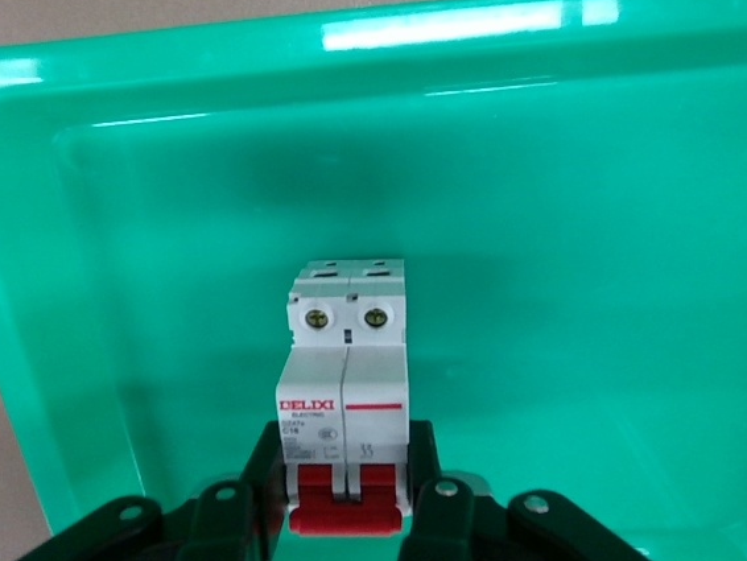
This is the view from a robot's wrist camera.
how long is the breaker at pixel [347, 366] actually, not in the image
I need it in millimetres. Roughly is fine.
~87 millimetres
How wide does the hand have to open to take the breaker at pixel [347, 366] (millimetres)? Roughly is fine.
~35 millimetres
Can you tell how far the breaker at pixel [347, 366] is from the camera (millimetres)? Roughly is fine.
~146 millimetres
